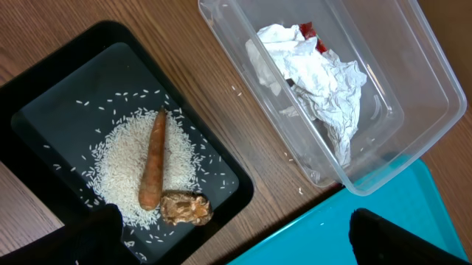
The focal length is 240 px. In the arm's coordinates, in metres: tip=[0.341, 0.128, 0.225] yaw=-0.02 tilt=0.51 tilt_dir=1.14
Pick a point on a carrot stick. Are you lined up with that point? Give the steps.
Carrot stick: at (153, 169)
Going straight down, the gripper lands at: (197, 160)
Offset right in the image ≈ -0.053 m
Offset up in the image ≈ -0.008 m
Image right, in the arm's axes = (cos(yaw), sin(yaw)) = (cos(-0.02), sin(-0.02)) = (1.000, -0.020)
Image up, in the arm's axes = (-sin(yaw), cos(yaw)) = (0.020, 1.000)
Move = offset right × image right + offset up × image up = -0.053 × (1.000, -0.020) + (-0.008) × (0.020, 1.000) = (-0.053, -0.007) m
Target = tip + move = (0.341, 0.128) + (-0.053, -0.007) = (0.288, 0.121) m
Length of the move = √((-0.053)² + (-0.007)²) = 0.053 m
Lined up (within 0.02 m)? 0.053 ≥ 0.02, so no
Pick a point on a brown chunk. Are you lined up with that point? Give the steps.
Brown chunk: at (186, 208)
Going straight down, the gripper lands at: (197, 160)
Offset right in the image ≈ -0.014 m
Offset up in the image ≈ -0.058 m
Image right, in the arm's axes = (cos(yaw), sin(yaw)) = (cos(-0.02), sin(-0.02)) = (1.000, -0.020)
Image up, in the arm's axes = (-sin(yaw), cos(yaw)) = (0.020, 1.000)
Move = offset right × image right + offset up × image up = -0.014 × (1.000, -0.020) + (-0.058) × (0.020, 1.000) = (-0.015, -0.058) m
Target = tip + move = (0.341, 0.128) + (-0.015, -0.058) = (0.326, 0.070) m
Length of the move = √((-0.015)² + (-0.058)²) = 0.060 m
Lined up (within 0.02 m)? 0.060 ≥ 0.02, so no
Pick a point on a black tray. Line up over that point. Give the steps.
Black tray: at (44, 81)
Going straight down, the gripper lands at: (197, 160)
Offset right in the image ≈ -0.177 m
Offset up in the image ≈ 0.093 m
Image right, in the arm's axes = (cos(yaw), sin(yaw)) = (cos(-0.02), sin(-0.02)) = (1.000, -0.020)
Image up, in the arm's axes = (-sin(yaw), cos(yaw)) = (0.020, 1.000)
Move = offset right × image right + offset up × image up = -0.177 × (1.000, -0.020) + 0.093 × (0.020, 1.000) = (-0.175, 0.097) m
Target = tip + move = (0.341, 0.128) + (-0.175, 0.097) = (0.166, 0.225) m
Length of the move = √((-0.175)² + 0.097²) = 0.200 m
Lined up before the move (within 0.02 m)? 0.200 ≥ 0.02, so no
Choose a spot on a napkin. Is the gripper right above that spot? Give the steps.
Napkin: at (317, 81)
Going straight down, the gripper lands at: (197, 160)
Offset right in the image ≈ 0.144 m
Offset up in the image ≈ 0.103 m
Image right, in the arm's axes = (cos(yaw), sin(yaw)) = (cos(-0.02), sin(-0.02)) = (1.000, -0.020)
Image up, in the arm's axes = (-sin(yaw), cos(yaw)) = (0.020, 1.000)
Move = offset right × image right + offset up × image up = 0.144 × (1.000, -0.020) + 0.103 × (0.020, 1.000) = (0.146, 0.100) m
Target = tip + move = (0.341, 0.128) + (0.146, 0.100) = (0.487, 0.228) m
Length of the move = √(0.146² + 0.100²) = 0.177 m
Lined up (within 0.02 m)? 0.177 ≥ 0.02, so no
